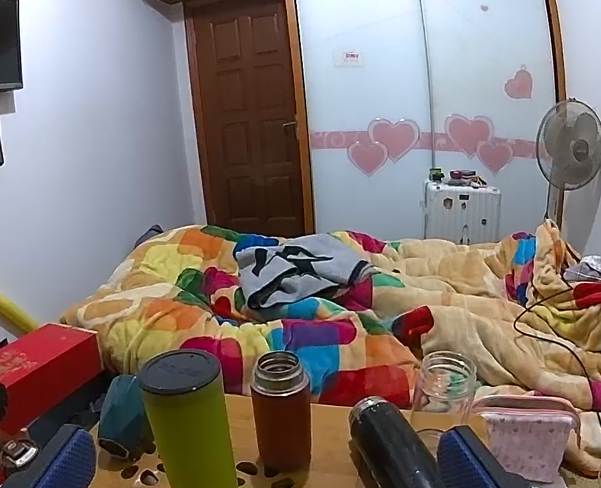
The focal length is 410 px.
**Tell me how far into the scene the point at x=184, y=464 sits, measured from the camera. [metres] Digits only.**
0.276

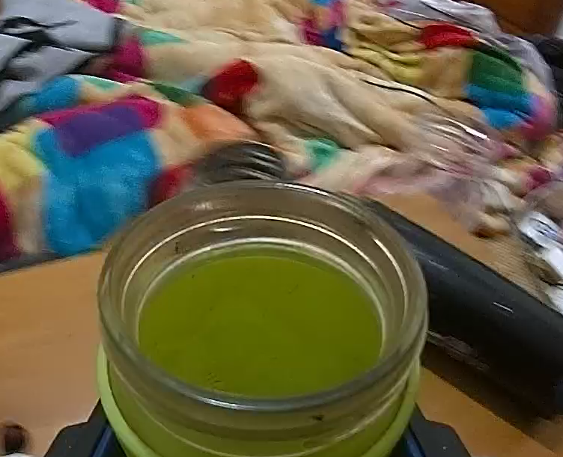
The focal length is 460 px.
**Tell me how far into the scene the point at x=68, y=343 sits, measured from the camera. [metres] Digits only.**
0.255

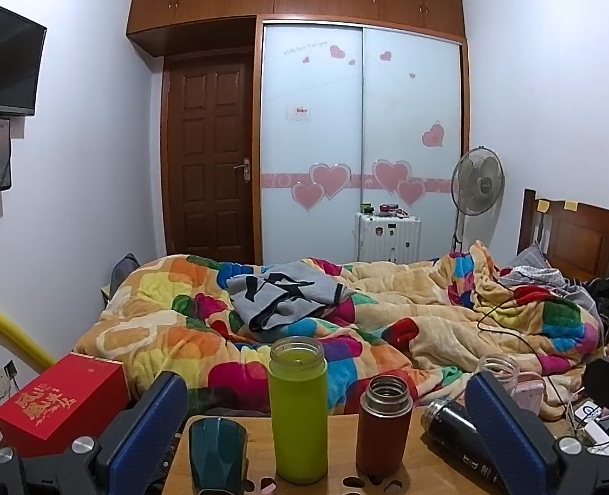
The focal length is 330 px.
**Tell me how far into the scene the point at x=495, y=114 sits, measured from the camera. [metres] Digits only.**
1.810

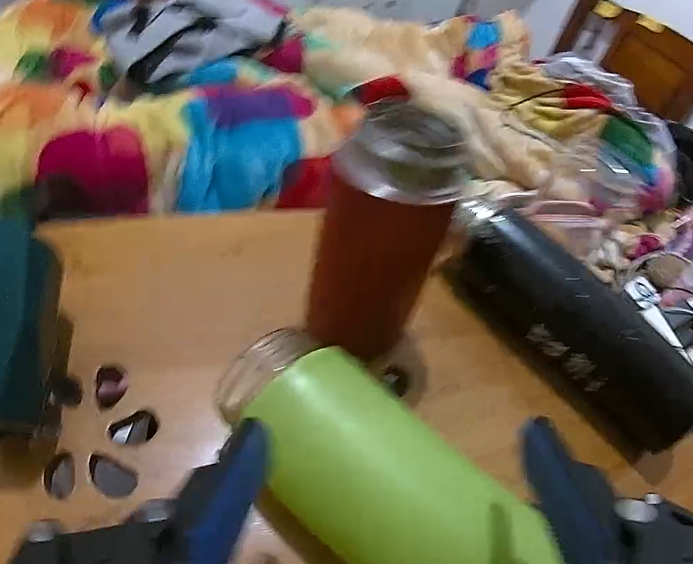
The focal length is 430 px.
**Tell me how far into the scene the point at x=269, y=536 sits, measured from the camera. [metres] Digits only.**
0.159

